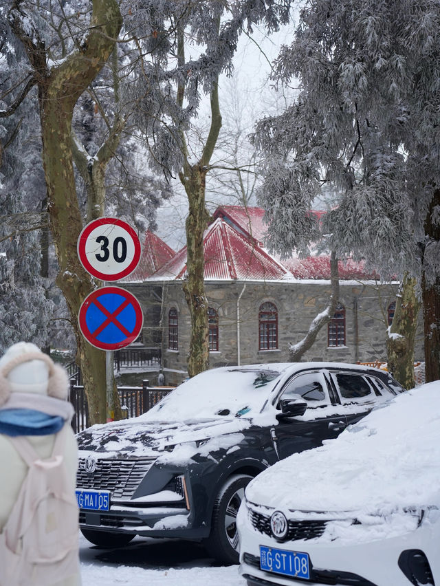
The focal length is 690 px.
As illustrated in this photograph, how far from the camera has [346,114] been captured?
1064cm

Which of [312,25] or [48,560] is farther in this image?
[312,25]

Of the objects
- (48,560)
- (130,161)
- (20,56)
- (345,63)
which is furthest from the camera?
(130,161)

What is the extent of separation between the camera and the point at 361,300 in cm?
3125

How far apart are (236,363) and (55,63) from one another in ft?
65.4

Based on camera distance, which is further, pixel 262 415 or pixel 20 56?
pixel 20 56

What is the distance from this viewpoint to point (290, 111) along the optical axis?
456 inches

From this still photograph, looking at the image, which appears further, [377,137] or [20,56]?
[20,56]

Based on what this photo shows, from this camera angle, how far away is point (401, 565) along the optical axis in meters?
4.05

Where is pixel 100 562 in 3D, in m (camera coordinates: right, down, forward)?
(-1.09, 2.45, 6.30)

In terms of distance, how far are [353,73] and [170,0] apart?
11.3 feet

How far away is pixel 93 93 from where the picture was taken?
41.0 ft

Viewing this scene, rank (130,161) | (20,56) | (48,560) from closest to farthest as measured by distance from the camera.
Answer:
(48,560), (20,56), (130,161)

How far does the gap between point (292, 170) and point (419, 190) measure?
2.19m

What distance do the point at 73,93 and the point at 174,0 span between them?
308cm

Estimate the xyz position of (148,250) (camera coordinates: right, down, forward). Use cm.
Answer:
(-323, -190, 3105)

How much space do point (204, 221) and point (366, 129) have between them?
184 inches

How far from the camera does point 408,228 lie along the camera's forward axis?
34.3ft

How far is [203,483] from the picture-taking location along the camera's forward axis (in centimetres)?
602

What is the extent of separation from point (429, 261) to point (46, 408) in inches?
354

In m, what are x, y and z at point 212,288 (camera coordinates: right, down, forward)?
(-0.29, -0.18, 27.44)

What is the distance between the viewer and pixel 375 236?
1023 centimetres

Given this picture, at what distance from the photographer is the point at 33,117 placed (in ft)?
73.9
